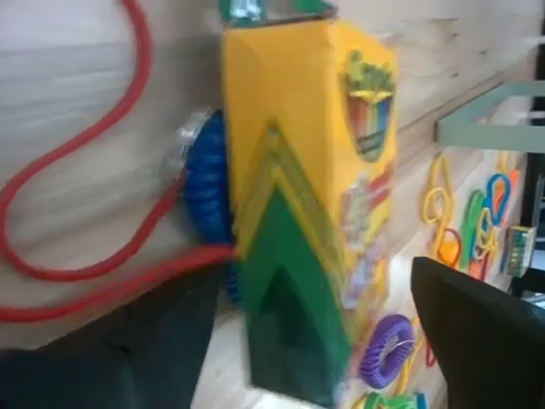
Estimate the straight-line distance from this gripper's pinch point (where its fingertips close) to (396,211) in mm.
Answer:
121

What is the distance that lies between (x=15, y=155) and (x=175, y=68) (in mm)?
41

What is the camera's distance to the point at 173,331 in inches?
2.87

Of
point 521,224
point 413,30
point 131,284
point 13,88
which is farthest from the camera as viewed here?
point 521,224

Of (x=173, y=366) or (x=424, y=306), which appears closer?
(x=173, y=366)

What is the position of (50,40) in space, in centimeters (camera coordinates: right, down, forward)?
(-4.3, -3.2, 7.3)

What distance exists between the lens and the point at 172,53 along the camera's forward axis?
9.2 cm

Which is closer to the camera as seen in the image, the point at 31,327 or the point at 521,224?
the point at 31,327

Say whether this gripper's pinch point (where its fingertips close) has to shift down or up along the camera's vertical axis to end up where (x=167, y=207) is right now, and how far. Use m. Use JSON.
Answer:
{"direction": "up", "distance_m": 0.019}

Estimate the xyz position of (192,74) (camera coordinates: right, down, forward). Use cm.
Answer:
(-2.1, -3.4, 9.7)

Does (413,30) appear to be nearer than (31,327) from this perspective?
No

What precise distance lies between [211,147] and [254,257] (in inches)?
1.20

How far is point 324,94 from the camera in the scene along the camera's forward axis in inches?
2.96

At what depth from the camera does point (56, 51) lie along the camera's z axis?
0.074m

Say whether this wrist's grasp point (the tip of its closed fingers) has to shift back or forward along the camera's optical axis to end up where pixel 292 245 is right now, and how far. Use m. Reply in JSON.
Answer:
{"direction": "back", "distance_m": 0.023}

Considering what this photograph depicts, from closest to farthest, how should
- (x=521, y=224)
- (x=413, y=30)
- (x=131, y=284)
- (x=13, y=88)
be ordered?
(x=13, y=88)
(x=131, y=284)
(x=413, y=30)
(x=521, y=224)

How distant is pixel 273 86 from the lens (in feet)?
0.258

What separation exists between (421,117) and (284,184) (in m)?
0.172

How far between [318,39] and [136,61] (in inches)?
1.67

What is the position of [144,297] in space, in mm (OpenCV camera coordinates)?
(-27, 20, 78)

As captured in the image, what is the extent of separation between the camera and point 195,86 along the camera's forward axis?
99 millimetres

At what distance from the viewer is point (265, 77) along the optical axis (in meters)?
0.079

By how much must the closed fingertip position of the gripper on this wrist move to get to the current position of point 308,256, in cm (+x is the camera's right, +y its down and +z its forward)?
(-0.6, -0.8, -2.4)

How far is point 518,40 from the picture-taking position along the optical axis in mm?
400

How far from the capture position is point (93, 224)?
0.084 metres

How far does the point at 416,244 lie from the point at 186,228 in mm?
191
